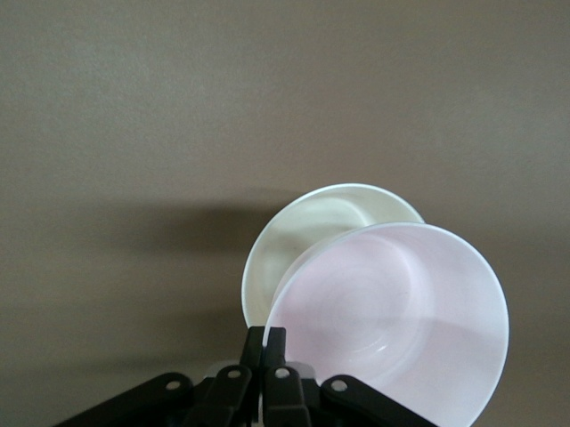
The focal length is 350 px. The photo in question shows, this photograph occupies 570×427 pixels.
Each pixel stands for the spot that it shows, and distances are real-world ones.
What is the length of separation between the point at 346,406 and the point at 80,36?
21.3cm

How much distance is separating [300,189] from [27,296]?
0.176m

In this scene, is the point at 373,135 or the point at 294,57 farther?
the point at 373,135

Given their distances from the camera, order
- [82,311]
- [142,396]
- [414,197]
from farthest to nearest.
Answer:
[414,197], [82,311], [142,396]

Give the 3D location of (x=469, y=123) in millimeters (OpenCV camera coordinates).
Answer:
(130, -67, 244)

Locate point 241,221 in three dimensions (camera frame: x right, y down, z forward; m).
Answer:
(-0.029, 0.003, 0.221)

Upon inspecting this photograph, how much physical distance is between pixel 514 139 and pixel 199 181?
23.0cm

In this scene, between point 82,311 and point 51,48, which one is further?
point 82,311

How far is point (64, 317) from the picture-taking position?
0.208 metres

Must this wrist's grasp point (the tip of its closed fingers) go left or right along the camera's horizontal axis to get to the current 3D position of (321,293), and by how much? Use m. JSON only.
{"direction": "right", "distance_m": 0.029}

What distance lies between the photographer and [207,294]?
0.741 ft

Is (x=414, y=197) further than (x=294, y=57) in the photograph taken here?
Yes

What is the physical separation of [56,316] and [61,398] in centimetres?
5.6

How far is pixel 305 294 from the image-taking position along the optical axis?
0.622 feet

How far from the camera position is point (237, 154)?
0.212m

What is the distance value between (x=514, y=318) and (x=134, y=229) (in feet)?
1.011

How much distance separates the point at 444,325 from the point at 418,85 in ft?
0.501

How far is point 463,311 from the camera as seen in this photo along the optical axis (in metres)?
0.175

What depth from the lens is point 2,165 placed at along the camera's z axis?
185 mm

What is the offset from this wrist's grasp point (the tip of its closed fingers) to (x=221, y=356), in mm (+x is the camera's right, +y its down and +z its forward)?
(-35, 33, 72)

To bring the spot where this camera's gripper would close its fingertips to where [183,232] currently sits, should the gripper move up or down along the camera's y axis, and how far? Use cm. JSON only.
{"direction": "up", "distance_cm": 5.3}

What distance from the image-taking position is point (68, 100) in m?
0.186

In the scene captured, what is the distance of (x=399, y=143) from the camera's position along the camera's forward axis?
235mm

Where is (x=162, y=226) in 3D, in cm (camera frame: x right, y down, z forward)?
(-7.7, 0.6, 21.1)

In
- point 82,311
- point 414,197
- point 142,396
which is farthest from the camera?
point 414,197

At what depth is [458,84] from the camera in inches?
9.28

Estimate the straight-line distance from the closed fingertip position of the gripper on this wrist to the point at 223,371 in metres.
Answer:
0.048
